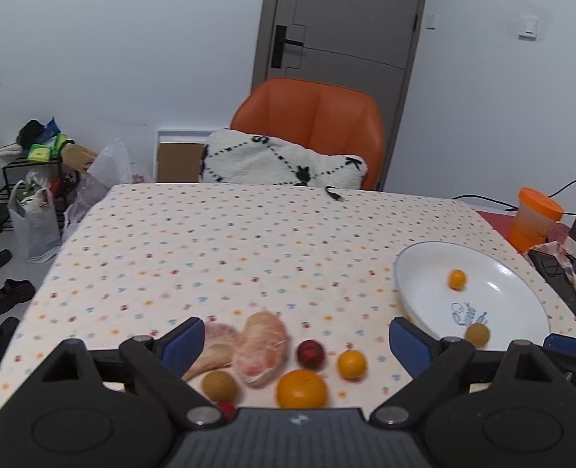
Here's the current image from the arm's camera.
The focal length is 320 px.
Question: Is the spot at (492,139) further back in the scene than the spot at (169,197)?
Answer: Yes.

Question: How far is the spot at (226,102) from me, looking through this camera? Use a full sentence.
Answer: The spot at (226,102) has a depth from the camera of 5.2ft.

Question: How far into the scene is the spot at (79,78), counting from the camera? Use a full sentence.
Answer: The distance from the camera to the spot at (79,78) is 4.3ft.

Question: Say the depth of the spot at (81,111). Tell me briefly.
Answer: The spot at (81,111) is at a depth of 4.7ft.

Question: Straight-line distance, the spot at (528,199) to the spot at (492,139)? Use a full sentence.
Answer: Between the spot at (528,199) and the spot at (492,139), the distance is 2.6ft.

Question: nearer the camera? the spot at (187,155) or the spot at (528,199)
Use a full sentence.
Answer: Of the two, the spot at (187,155) and the spot at (528,199), the one nearest the camera is the spot at (528,199).

